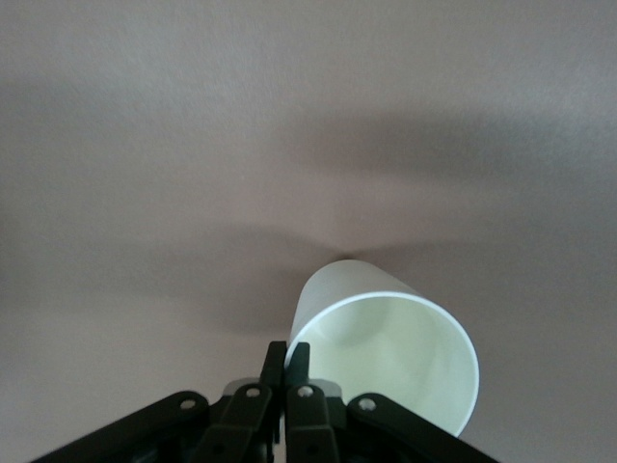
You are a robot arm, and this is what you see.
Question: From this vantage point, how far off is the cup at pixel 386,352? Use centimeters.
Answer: 22 cm, roughly.

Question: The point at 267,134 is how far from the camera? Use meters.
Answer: Roughly 0.21 m.

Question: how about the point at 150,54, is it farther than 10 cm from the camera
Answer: Yes.

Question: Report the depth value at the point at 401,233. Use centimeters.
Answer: Maybe 23 cm.

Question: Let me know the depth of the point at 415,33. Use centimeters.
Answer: The camera is 19 cm from the point at 415,33.

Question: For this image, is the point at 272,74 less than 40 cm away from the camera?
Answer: Yes.

